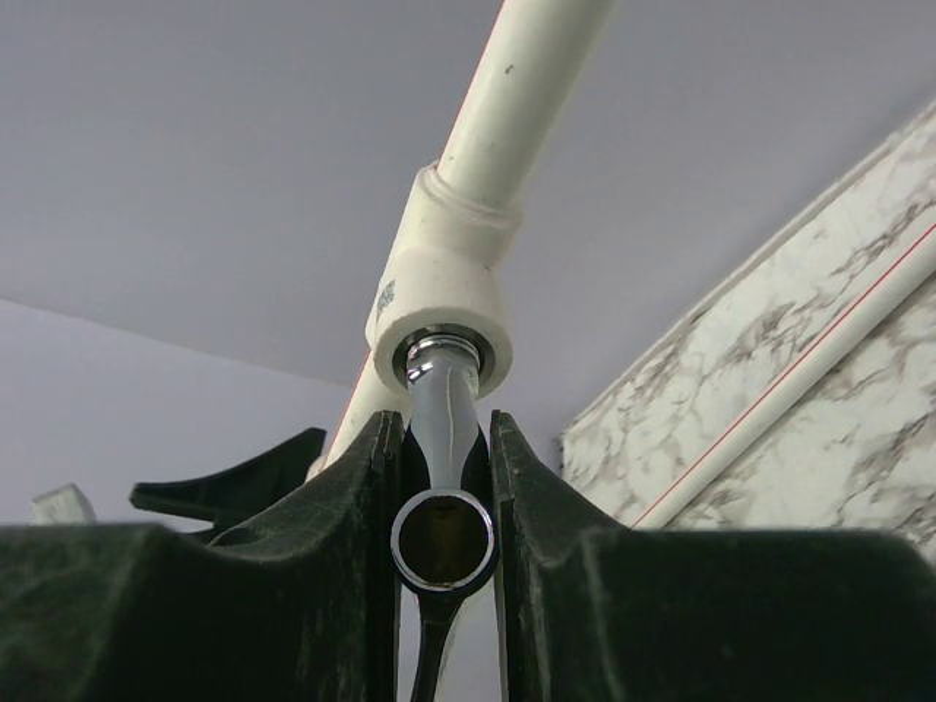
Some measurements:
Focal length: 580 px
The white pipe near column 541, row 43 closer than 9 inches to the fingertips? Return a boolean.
true
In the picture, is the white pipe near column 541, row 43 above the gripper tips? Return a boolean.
true
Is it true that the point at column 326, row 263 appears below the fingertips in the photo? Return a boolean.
false
